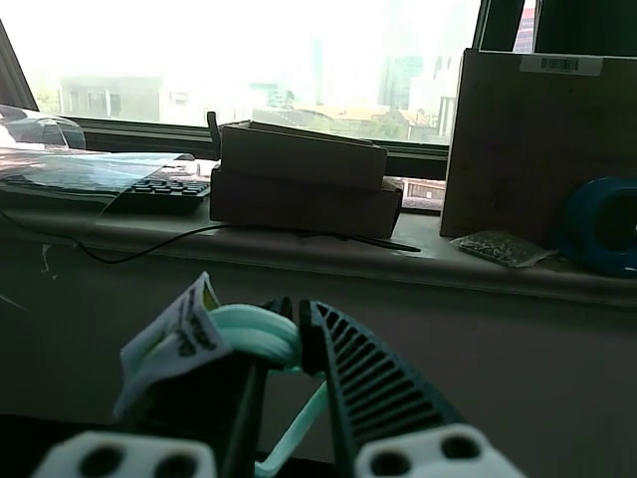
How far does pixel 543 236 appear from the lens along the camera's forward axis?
490mm

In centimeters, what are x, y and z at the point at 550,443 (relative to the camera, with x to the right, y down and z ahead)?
(25.4, 23.5, 51.7)

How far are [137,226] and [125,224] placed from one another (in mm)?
13

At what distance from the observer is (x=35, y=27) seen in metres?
0.780

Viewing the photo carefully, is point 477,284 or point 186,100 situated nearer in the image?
point 477,284

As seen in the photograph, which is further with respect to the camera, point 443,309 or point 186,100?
point 186,100

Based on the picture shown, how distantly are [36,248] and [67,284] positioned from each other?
46 millimetres

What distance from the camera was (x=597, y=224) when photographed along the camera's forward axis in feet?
1.488

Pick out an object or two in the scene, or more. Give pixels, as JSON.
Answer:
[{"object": "white label", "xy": [175, 333]}]

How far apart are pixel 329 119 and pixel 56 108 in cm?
50.7

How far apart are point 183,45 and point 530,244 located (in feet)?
2.157

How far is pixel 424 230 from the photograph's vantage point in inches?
20.52

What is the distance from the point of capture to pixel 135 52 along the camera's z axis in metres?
0.790

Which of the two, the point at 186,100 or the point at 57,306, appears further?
the point at 186,100

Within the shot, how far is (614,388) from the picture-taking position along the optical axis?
1.602ft

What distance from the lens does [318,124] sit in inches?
33.04

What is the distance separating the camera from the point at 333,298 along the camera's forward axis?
0.457 m

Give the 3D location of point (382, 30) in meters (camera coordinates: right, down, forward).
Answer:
(0.090, -0.357, 0.770)
